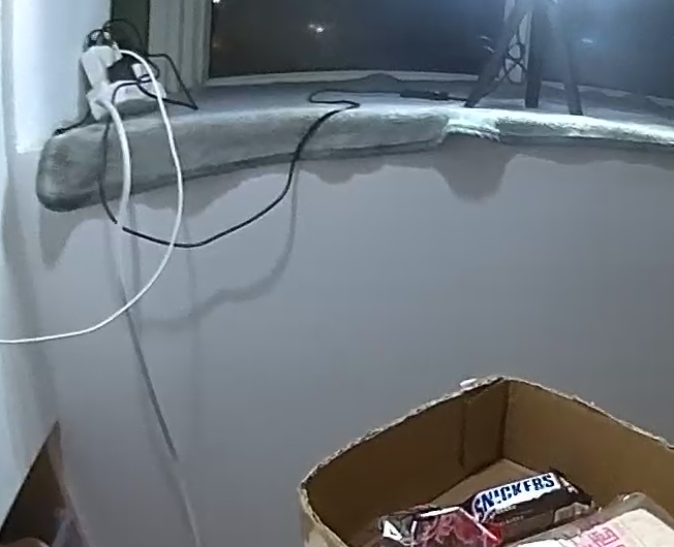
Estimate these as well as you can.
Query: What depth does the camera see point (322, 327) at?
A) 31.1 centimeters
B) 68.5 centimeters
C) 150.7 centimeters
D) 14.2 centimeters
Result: B) 68.5 centimeters
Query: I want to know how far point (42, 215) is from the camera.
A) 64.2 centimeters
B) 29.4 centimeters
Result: A) 64.2 centimeters
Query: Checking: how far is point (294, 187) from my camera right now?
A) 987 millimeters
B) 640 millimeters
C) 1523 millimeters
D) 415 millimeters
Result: B) 640 millimeters
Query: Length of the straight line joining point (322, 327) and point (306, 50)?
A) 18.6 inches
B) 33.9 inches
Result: B) 33.9 inches
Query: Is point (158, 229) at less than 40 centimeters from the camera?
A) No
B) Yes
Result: A) No
